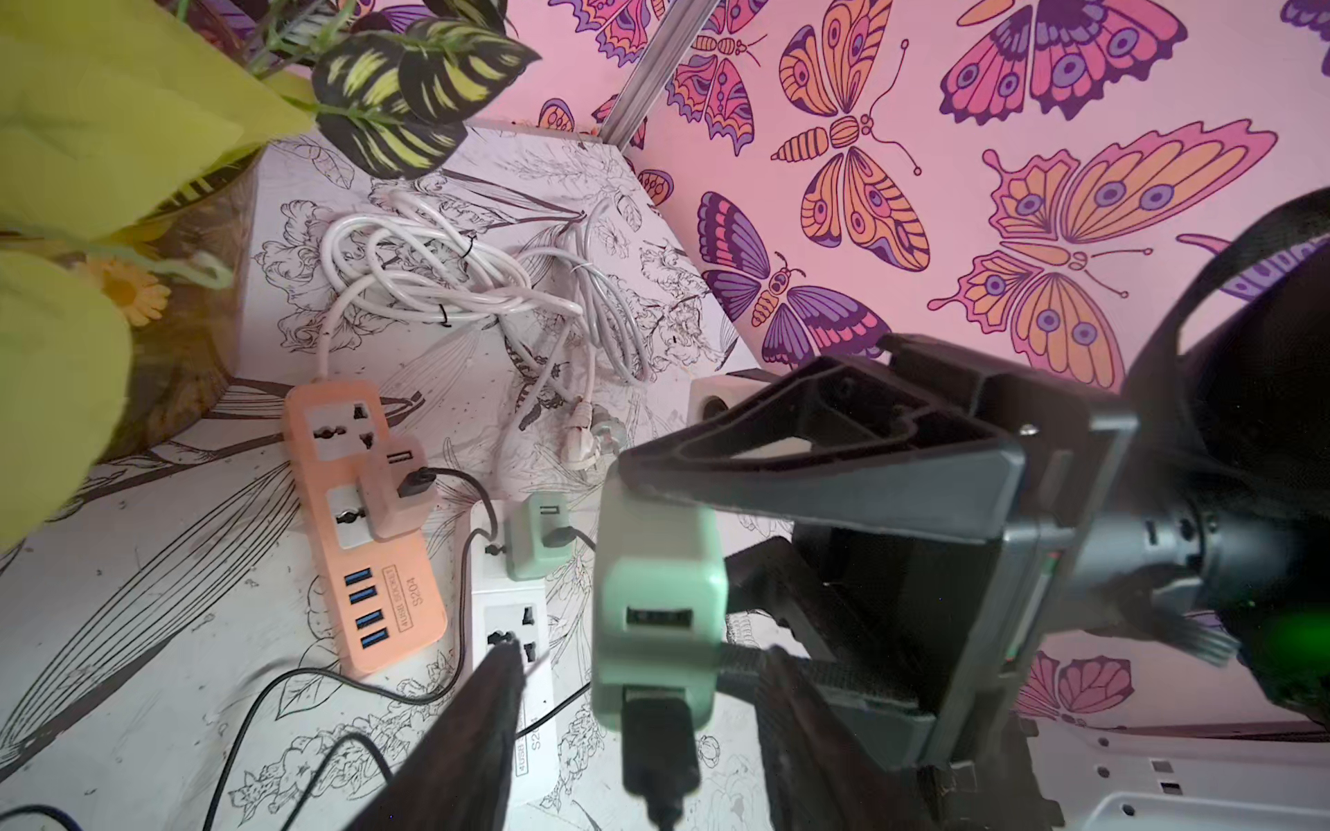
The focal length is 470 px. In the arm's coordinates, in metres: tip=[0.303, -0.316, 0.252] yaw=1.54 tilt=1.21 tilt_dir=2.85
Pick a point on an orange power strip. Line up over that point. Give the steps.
Orange power strip: pixel (385, 601)
Spot straight below the gripper: (643, 671)
Offset right in the picture ≈ -0.027 m
Offset up in the picture ≈ 0.060 m
Picture right, in the arm's axes = (cos(yaw), sin(yaw)) = (cos(1.54), sin(1.54)) = (0.031, 1.000)
Picture up, in the arm's axes = (-sin(yaw), cos(yaw)) = (-1.000, 0.031)
Move = offset right × picture right + offset up × picture up = -0.027 × (0.031, 1.000) + 0.060 × (-1.000, 0.031) = (-0.061, -0.025) m
New position = tip + move = (0.303, -0.316) + (-0.061, -0.025) = (0.242, -0.341) m
Distance to move = √((-0.061)² + (-0.025)²) = 0.066 m
Lined up to begin with (within 0.02 m)? 0.066 ≥ 0.02, so no
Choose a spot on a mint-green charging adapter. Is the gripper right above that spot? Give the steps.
Mint-green charging adapter: pixel (662, 584)
Spot straight below the gripper: (643, 671)
Offset right in the picture ≈ -0.009 m, ignoring height (the point only appears right of the landing spot because of the viewpoint)
Offset up in the picture ≈ 0.010 m
Picture right, in the arm's axes = (cos(yaw), sin(yaw)) = (cos(1.54), sin(1.54)) = (0.031, 1.000)
Picture up, in the arm's axes = (-sin(yaw), cos(yaw)) = (-1.000, 0.031)
Move = offset right × picture right + offset up × picture up = -0.009 × (0.031, 1.000) + 0.010 × (-1.000, 0.031) = (-0.010, -0.009) m
New position = tip + move = (0.303, -0.316) + (-0.010, -0.009) = (0.293, -0.325) m
Distance to move = √((-0.010)² + (-0.009)²) = 0.013 m
Lined up (within 0.02 m)? 0.013 < 0.02, so yes
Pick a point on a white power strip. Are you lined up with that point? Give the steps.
White power strip: pixel (506, 607)
Spot straight below the gripper: (643, 671)
Offset right in the picture ≈ 0.040 m, ignoring height (the point only appears left of the landing spot because of the viewpoint)
Offset up in the picture ≈ 0.067 m
Picture right, in the arm's axes = (cos(yaw), sin(yaw)) = (cos(1.54), sin(1.54)) = (0.031, 1.000)
Picture up, in the arm's axes = (-sin(yaw), cos(yaw)) = (-1.000, 0.031)
Move = offset right × picture right + offset up × picture up = 0.040 × (0.031, 1.000) + 0.067 × (-1.000, 0.031) = (-0.066, 0.042) m
New position = tip + move = (0.303, -0.316) + (-0.066, 0.042) = (0.237, -0.274) m
Distance to move = √((-0.066)² + 0.042²) = 0.078 m
Lined up (within 0.02 m)? 0.078 ≥ 0.02, so no
